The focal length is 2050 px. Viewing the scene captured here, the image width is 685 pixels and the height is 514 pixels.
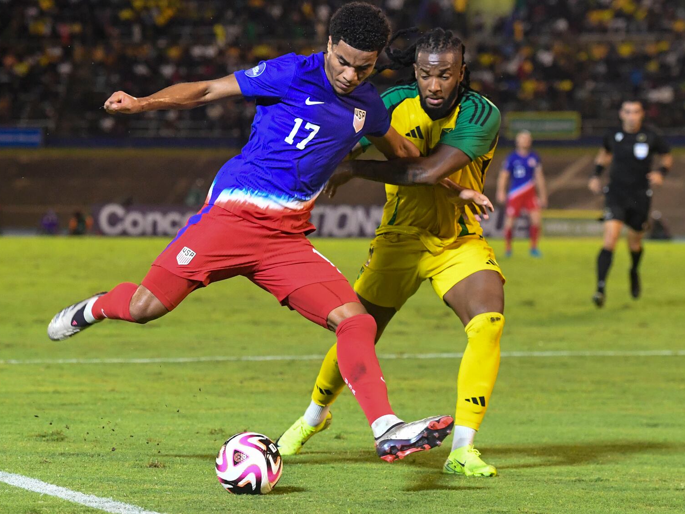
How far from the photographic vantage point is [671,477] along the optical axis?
10057mm

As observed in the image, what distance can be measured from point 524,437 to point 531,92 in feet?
174

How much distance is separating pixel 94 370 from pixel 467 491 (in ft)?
27.2

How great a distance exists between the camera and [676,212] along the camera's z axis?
62.1 meters

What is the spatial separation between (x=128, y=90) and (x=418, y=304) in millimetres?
36807

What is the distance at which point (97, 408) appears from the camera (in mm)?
13560

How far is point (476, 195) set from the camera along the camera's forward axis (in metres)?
10.4

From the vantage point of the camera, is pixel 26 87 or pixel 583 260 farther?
pixel 26 87

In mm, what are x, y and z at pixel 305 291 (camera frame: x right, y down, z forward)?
(-172, 161, 9493)

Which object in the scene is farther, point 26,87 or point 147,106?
point 26,87

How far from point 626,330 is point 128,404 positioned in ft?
35.6

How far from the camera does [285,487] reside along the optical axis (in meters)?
9.47

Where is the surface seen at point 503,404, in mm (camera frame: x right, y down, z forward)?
(1167, 1069, 14879)

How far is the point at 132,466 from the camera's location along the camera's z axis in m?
9.90

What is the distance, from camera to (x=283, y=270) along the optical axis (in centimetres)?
962

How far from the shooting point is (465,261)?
10881 millimetres

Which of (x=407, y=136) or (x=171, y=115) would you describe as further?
(x=171, y=115)

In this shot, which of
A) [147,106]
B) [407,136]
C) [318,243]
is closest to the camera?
[147,106]

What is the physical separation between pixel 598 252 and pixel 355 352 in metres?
37.0

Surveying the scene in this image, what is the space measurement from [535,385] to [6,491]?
27.8ft

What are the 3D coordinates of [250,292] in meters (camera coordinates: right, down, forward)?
(-1.36, 0.53, 30.41)

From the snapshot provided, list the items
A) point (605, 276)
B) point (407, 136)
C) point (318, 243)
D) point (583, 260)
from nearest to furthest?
point (407, 136)
point (605, 276)
point (583, 260)
point (318, 243)

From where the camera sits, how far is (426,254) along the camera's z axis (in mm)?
11131
